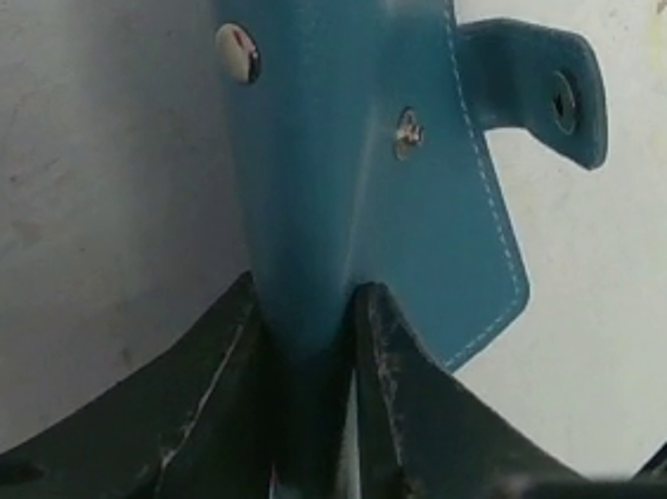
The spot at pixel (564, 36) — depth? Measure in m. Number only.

0.144

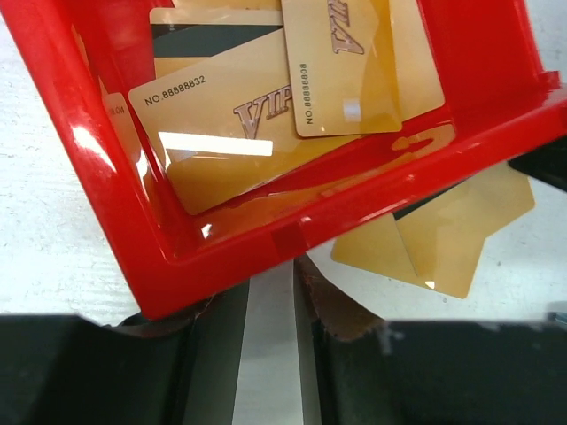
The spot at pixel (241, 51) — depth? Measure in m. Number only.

0.140

